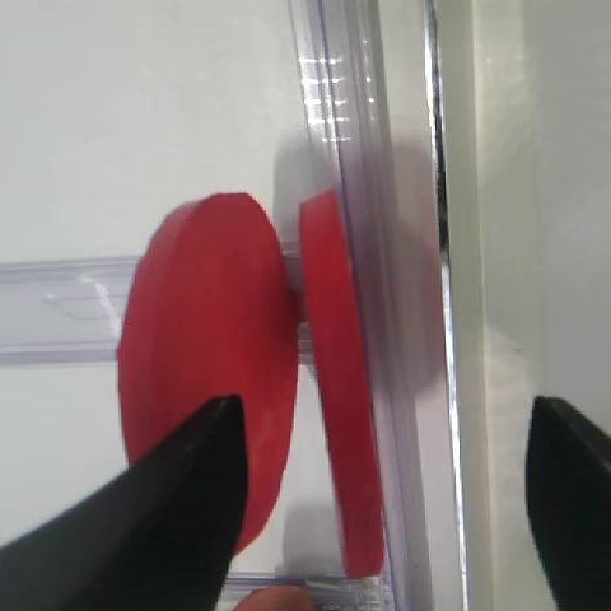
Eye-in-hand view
Sideways and up-down adjustment to point the claw at the red tomato slice at [334, 317]? (Unit: cm)
1.0 cm to the left, then 2.4 cm up

